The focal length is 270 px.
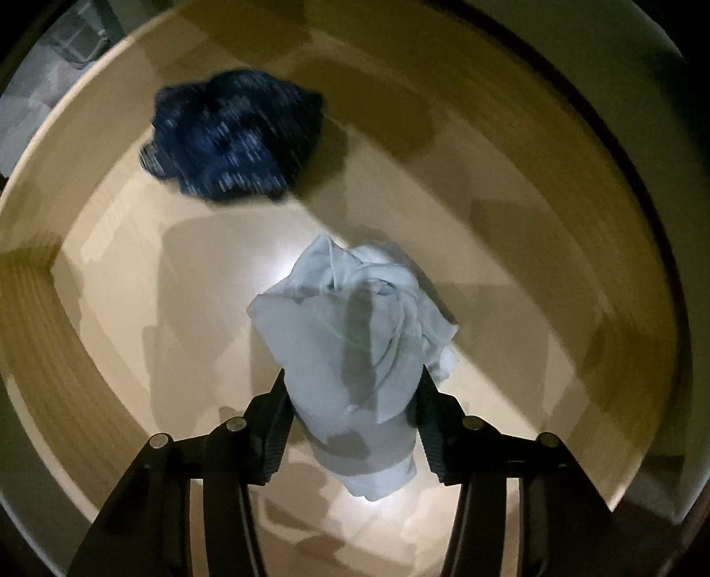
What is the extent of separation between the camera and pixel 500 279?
0.148m

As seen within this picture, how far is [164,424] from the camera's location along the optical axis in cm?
12.1

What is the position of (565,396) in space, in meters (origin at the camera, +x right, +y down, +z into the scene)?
(0.160, 0.073, 0.153)

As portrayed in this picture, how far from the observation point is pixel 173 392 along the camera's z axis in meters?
0.123

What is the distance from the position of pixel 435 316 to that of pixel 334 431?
6.7 centimetres

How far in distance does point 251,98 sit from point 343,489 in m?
0.214

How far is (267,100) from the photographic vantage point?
9.9cm

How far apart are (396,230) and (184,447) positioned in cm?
13.6

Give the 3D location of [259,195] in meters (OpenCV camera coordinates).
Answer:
(-0.051, -0.057, 0.134)

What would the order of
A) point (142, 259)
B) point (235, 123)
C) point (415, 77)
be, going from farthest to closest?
point (415, 77) > point (142, 259) > point (235, 123)

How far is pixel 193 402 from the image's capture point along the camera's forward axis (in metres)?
0.124

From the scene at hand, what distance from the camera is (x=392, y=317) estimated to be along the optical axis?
0.344ft

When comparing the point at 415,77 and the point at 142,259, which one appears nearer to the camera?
the point at 142,259

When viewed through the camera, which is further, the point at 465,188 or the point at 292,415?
the point at 465,188

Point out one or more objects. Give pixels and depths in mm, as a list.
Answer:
- crumpled dark blue spotted underwear (235, 133): 96 mm
- white underwear (351, 319): 98 mm

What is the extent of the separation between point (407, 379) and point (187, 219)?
14.0 cm

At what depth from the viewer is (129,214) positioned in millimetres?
122

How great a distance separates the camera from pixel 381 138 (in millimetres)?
143
